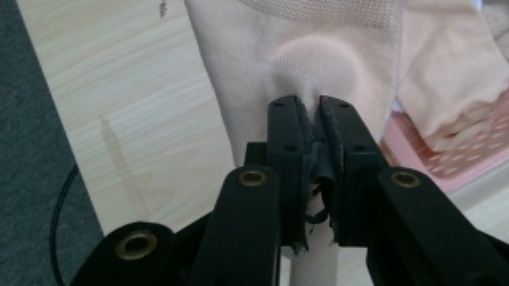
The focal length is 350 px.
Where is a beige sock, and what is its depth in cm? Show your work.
Pixel: (298, 32)
Edges: (200, 51), (397, 68)
Size in the image = √((397 − 200)² + (68 − 51)²) = 198 px
Physical size ≈ 8.1 cm
Depth = focal length × physical size ÷ size in the image = 350 × 8.1 ÷ 198 = 14.3 cm
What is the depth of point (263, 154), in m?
0.09
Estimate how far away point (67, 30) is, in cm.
29.1
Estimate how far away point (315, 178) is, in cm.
8.7
